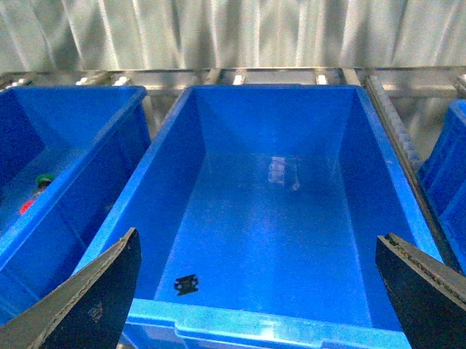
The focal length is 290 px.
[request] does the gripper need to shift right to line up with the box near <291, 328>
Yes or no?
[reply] Yes
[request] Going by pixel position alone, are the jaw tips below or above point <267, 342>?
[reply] Above
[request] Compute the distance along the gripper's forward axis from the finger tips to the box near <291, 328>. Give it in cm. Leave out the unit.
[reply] 6.2
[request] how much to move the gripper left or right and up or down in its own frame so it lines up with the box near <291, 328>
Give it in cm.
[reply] right by 3.8; down by 14.7
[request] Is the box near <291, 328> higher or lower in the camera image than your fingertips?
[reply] Lower
